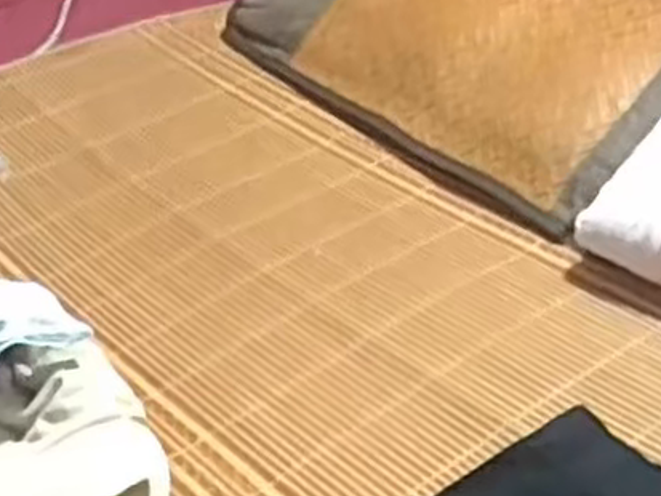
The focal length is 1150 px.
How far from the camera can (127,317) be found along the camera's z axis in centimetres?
90.2

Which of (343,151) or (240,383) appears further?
(343,151)

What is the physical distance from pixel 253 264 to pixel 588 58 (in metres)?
0.344

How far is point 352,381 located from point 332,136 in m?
0.377

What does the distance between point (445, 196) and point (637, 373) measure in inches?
11.31

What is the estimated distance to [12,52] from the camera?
1.386 m

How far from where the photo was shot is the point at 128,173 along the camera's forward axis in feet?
3.607

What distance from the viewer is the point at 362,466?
0.724 meters

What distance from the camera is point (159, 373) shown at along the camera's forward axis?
0.836 metres

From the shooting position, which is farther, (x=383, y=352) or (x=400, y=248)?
(x=400, y=248)

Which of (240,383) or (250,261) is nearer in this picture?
(240,383)

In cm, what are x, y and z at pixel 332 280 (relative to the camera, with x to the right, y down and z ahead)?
(0.2, 2.6, 90.9)

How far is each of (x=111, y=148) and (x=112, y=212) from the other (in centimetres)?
11.5

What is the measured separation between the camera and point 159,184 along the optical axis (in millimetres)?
1075

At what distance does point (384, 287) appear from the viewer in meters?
0.892

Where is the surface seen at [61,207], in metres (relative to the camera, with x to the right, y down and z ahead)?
(-0.244, -0.037, 1.059)

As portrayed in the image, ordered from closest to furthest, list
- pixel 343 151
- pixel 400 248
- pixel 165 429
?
pixel 165 429
pixel 400 248
pixel 343 151

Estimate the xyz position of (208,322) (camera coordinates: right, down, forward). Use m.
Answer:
(-0.093, 0.057, 0.884)

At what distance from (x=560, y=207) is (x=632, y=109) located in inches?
4.24

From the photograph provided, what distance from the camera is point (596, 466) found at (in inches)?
25.96

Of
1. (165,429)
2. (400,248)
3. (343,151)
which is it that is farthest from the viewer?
(343,151)

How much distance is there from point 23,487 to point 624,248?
44.2cm

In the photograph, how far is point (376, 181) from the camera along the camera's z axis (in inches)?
40.68
